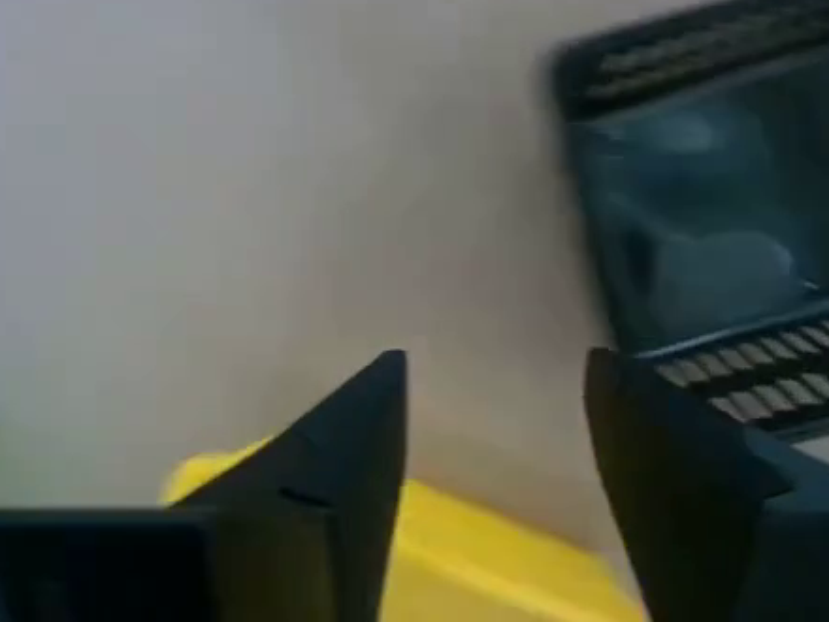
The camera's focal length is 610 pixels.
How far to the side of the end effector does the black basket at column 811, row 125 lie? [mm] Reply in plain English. Measured left/right from the fingertips, the black basket at column 811, row 125 sits 102 mm right.
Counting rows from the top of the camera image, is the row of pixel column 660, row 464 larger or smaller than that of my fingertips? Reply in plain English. The row number is larger for pixel column 660, row 464.
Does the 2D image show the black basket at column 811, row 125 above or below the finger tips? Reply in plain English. In the 2D image, the black basket at column 811, row 125 is above the finger tips.
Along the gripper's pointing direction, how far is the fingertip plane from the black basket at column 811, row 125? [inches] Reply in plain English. The remaining forward travel before the fingers are even with the black basket at column 811, row 125 is 4.0 in.
